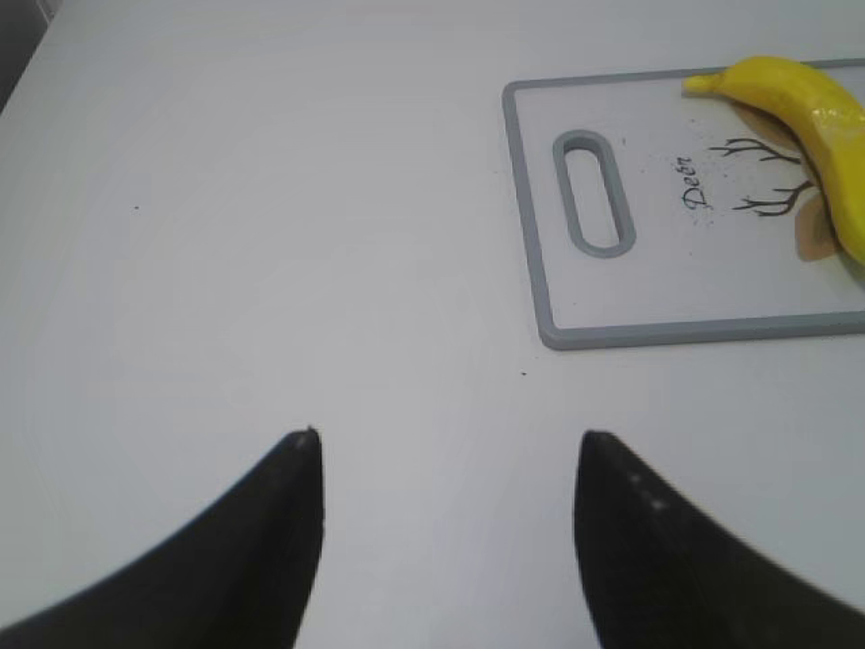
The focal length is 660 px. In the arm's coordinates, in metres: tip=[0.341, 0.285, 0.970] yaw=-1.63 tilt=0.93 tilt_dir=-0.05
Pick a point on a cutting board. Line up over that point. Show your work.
Cutting board: at (677, 226)
Where the gripper would land: (446, 633)
Gap right in the picture ≈ 0.144 m
Gap up in the picture ≈ 0.229 m
Picture right, in the arm's axes = (cos(yaw), sin(yaw)) = (cos(-1.63), sin(-1.63)) = (-0.059, -0.998)
Picture up, in the arm's axes = (-sin(yaw), cos(yaw)) = (0.998, -0.059)
Move = gap right × picture right + gap up × picture up = 0.144 × (-0.059, -0.998) + 0.229 × (0.998, -0.059) = (0.220, -0.157) m
Goal = tip + move = (0.341, 0.285) + (0.220, -0.157) = (0.561, 0.128) m
Distance to move = √(0.220² + (-0.157)²) = 0.270 m
Already lined up (within 0.02 m)? 0.270 ≥ 0.02, so no
